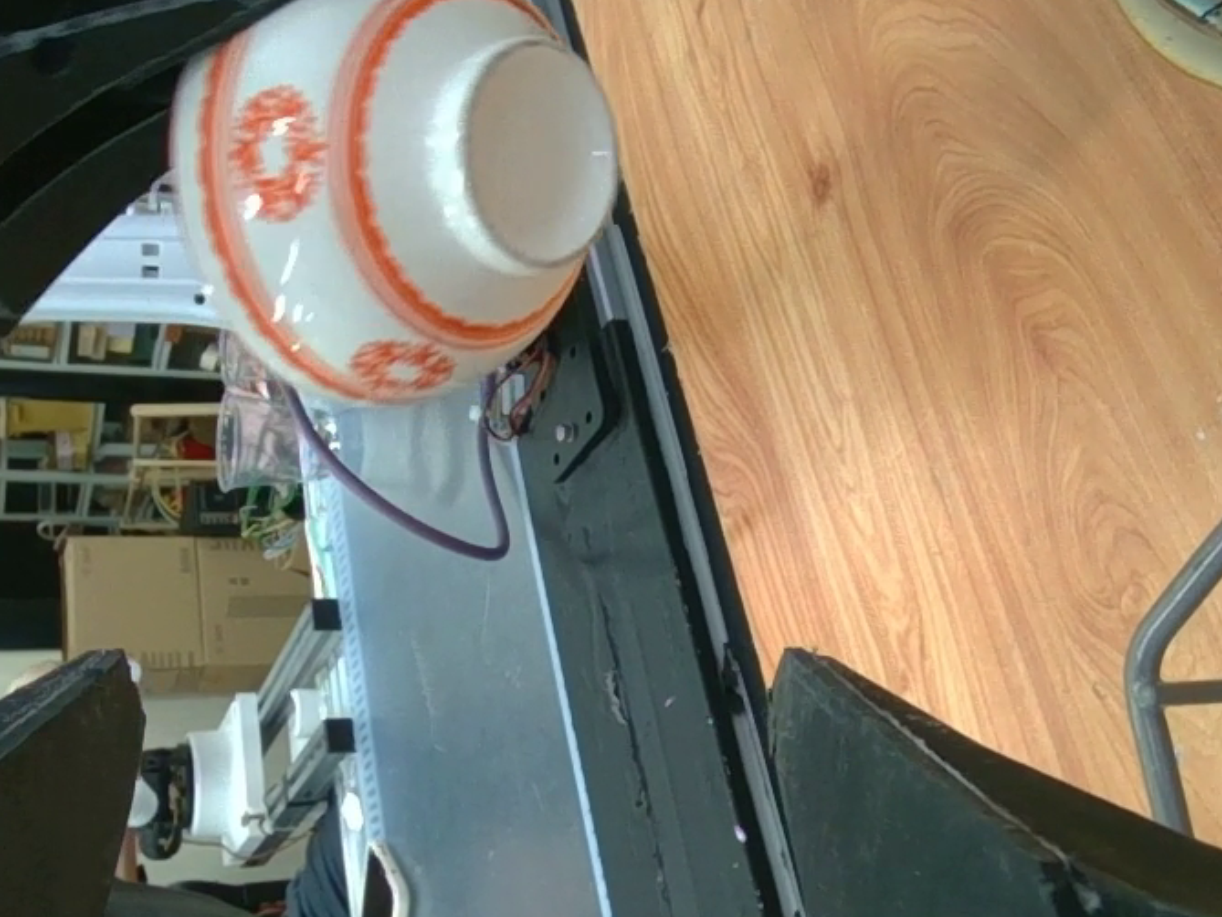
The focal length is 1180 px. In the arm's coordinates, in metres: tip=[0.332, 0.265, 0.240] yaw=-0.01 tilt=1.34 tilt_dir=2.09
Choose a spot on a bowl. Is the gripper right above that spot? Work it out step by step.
Bowl: at (388, 165)
Where the gripper would land: (1169, 671)
Gap right in the picture ≈ -0.078 m
Gap up in the picture ≈ 0.104 m
Picture right, in the arm's axes = (cos(yaw), sin(yaw)) = (cos(-0.01), sin(-0.01)) = (1.000, -0.010)
Picture up, in the arm's axes = (-sin(yaw), cos(yaw)) = (0.010, 1.000)
Move = gap right × picture right + gap up × picture up = -0.078 × (1.000, -0.010) + 0.104 × (0.010, 1.000) = (-0.077, 0.105) m
Target = tip + move = (0.332, 0.265) + (-0.077, 0.105) = (0.255, 0.370) m
Length of the move = √((-0.077)² + 0.105²) = 0.130 m
Lined up (within 0.02 m)? 0.130 ≥ 0.02, so no
